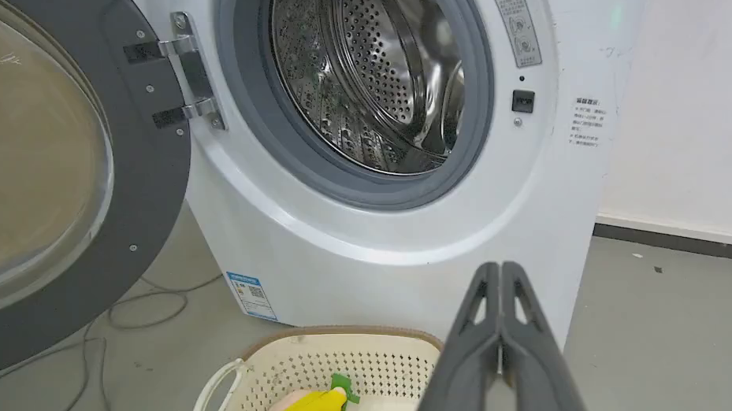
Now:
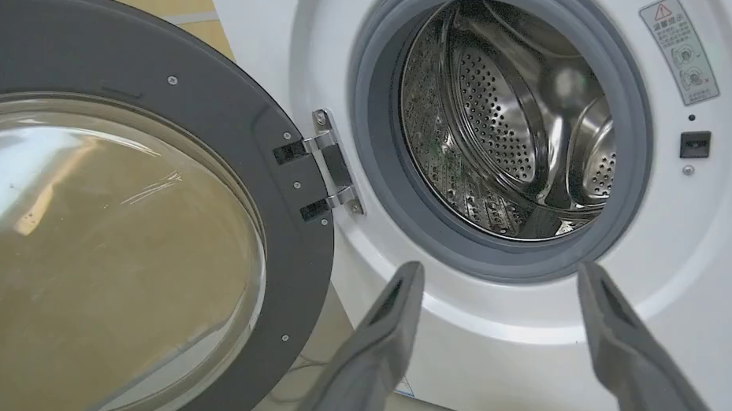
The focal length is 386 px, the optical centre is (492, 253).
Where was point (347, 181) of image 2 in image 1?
[207, 92]
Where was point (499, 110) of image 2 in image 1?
[382, 46]
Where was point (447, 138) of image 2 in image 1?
[325, 66]
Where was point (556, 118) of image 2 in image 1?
[435, 65]
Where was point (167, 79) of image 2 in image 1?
out of view
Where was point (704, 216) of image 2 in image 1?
[527, 161]
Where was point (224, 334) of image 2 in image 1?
[63, 236]
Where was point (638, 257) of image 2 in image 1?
[478, 194]
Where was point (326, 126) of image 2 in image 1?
[186, 30]
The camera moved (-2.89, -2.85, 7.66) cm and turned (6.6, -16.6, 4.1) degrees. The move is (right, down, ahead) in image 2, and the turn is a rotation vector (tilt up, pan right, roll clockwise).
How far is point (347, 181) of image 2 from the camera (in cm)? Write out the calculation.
In image 1: (207, 92)
Lens distortion: too large to triangulate
Depth by eye ~ 49.9 cm
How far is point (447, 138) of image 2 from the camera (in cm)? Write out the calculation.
In image 1: (325, 66)
Lens distortion: small
Corrected for the turn = (325, 66) rotated by (-6.6, 16.6, -4.1) degrees = (441, 137)
Shift in x = 441 - 447 = -6 px, too small to triangulate
Depth by eye ~ 72.8 cm
